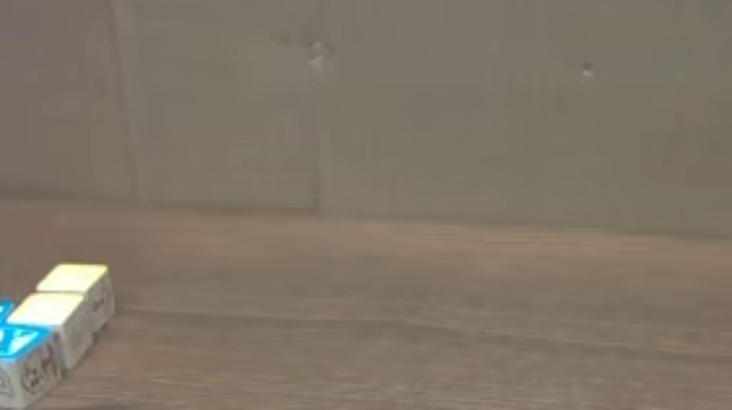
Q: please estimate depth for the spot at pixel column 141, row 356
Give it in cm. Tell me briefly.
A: Around 47.8cm.
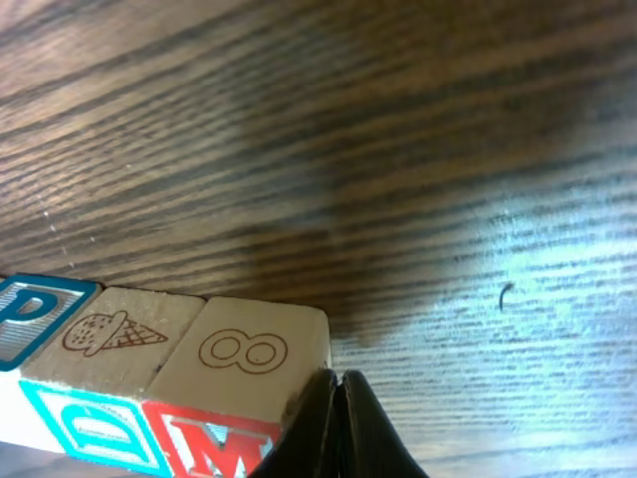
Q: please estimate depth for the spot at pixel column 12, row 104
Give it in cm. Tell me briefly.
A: Around 8.9cm.
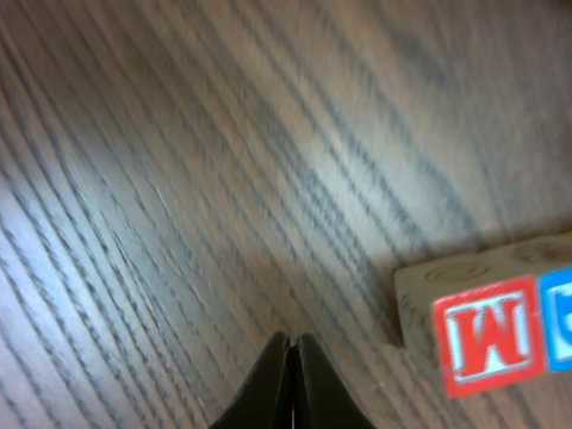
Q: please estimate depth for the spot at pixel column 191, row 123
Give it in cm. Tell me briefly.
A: Around 12.2cm.
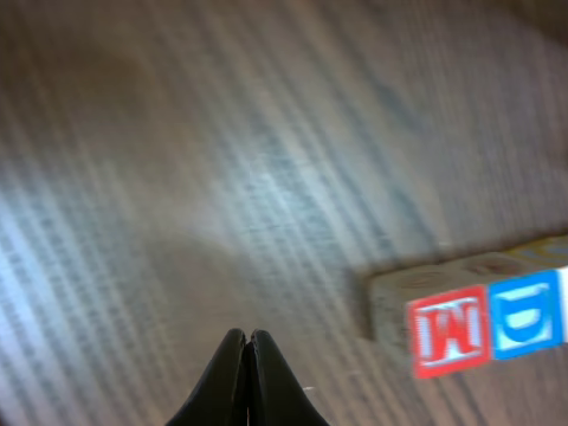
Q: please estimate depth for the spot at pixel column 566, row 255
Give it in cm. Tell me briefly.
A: Around 16.1cm.
